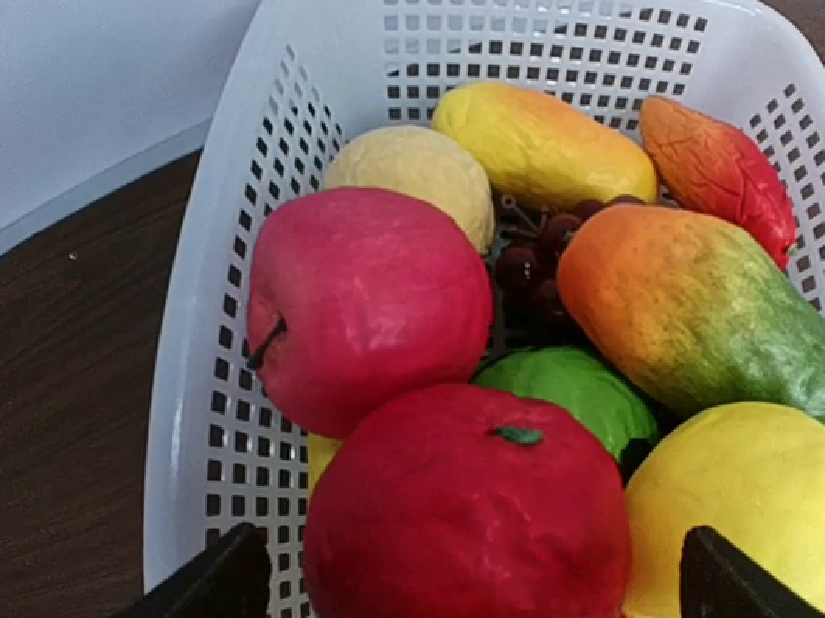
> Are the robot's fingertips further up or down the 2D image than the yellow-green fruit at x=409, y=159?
Down.
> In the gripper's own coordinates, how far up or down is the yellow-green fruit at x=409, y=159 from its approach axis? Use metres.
Up by 0.052 metres.
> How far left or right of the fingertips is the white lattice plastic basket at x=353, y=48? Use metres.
Left by 0.059 metres.
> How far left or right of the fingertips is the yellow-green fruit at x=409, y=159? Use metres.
Left by 0.025 metres.
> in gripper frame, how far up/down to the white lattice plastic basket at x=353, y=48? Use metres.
Up by 0.098 metres.
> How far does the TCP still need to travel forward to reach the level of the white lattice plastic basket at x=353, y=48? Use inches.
7.7 inches.
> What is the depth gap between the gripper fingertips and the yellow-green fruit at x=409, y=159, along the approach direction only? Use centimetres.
13.3 centimetres.
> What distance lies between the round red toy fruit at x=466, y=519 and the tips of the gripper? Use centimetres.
1.5 centimetres.
